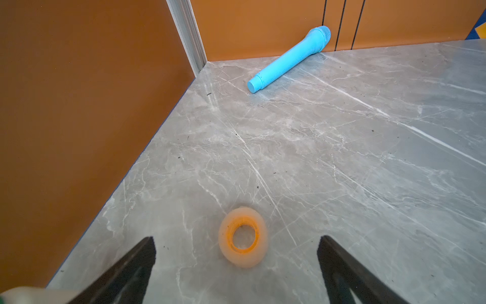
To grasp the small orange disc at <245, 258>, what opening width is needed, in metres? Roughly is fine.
0.05 m
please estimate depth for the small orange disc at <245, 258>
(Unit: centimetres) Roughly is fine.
16 cm
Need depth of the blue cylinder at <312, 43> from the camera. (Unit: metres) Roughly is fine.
0.38 m
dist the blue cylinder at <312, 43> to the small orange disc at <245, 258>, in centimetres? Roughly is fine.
41 cm
